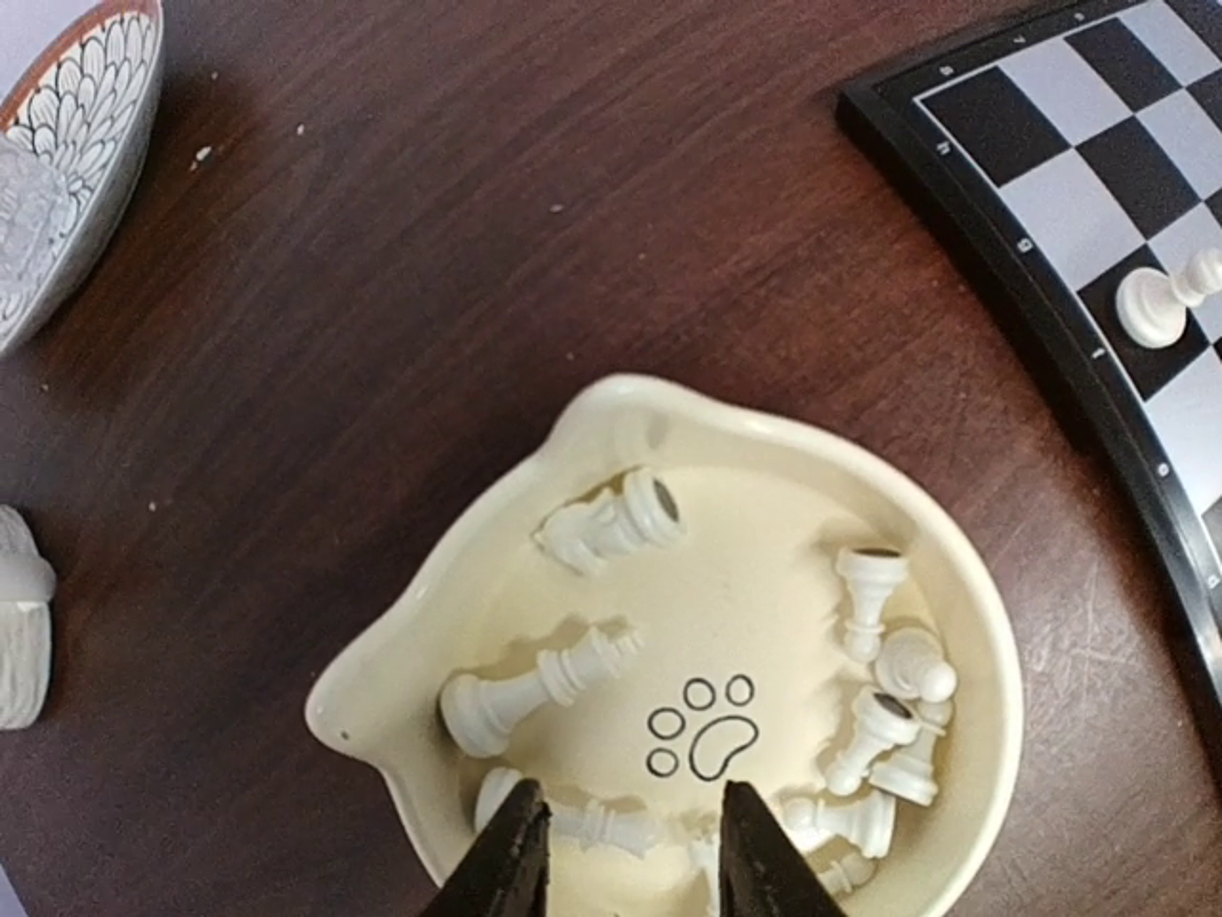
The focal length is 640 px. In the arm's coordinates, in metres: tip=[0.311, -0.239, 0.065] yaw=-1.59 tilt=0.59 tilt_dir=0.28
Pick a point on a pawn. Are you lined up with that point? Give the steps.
Pawn: pixel (482, 711)
Going straight down, the gripper lands at: (673, 741)
Gap right in the picture ~ -0.040 m
Gap up in the picture ~ 0.006 m
Picture right, in the arm's axes = (cos(yaw), sin(yaw)) = (cos(-1.59), sin(-1.59)) = (-0.019, -1.000)
Picture up, in the arm's axes = (-sin(yaw), cos(yaw)) = (1.000, -0.019)
Move = gap right * picture right + gap up * picture up = -0.040 * (-0.019, -1.000) + 0.006 * (1.000, -0.019) = (0.007, 0.040) m
Target = tip + move = (0.311, -0.239) + (0.007, 0.040) = (0.318, -0.199) m
Distance to move = sqrt(0.007**2 + 0.040**2) = 0.041 m
Lined up (within 0.02 m)? 0.041 >= 0.02, so no
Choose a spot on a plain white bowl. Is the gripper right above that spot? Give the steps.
Plain white bowl: pixel (774, 491)
Going straight down, the gripper lands at: (673, 741)
Gap right in the picture ~ 0.022 m
Gap up in the picture ~ 0.055 m
Picture right, in the arm's axes = (cos(yaw), sin(yaw)) = (cos(-1.59), sin(-1.59)) = (-0.019, -1.000)
Picture up, in the arm's axes = (-sin(yaw), cos(yaw)) = (1.000, -0.019)
Move = gap right * picture right + gap up * picture up = 0.022 * (-0.019, -1.000) + 0.055 * (1.000, -0.019) = (0.055, -0.023) m
Target = tip + move = (0.311, -0.239) + (0.055, -0.023) = (0.366, -0.262) m
Distance to move = sqrt(0.055**2 + (-0.023)**2) = 0.060 m
Lined up (within 0.02 m)? 0.060 >= 0.02, so no
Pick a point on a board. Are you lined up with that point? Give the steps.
Board: pixel (1051, 134)
Going straight down, the gripper lands at: (673, 741)
Gap right in the picture ~ 0.104 m
Gap up in the picture ~ 0.148 m
Picture right, in the arm's axes = (cos(yaw), sin(yaw)) = (cos(-1.59), sin(-1.59)) = (-0.019, -1.000)
Picture up, in the arm's axes = (-sin(yaw), cos(yaw)) = (1.000, -0.019)
Move = gap right * picture right + gap up * picture up = 0.104 * (-0.019, -1.000) + 0.148 * (1.000, -0.019) = (0.146, -0.107) m
Target = tip + move = (0.311, -0.239) + (0.146, -0.107) = (0.457, -0.346) m
Distance to move = sqrt(0.146**2 + (-0.107)**2) = 0.181 m
Lined up (within 0.02 m)? 0.181 >= 0.02, so no
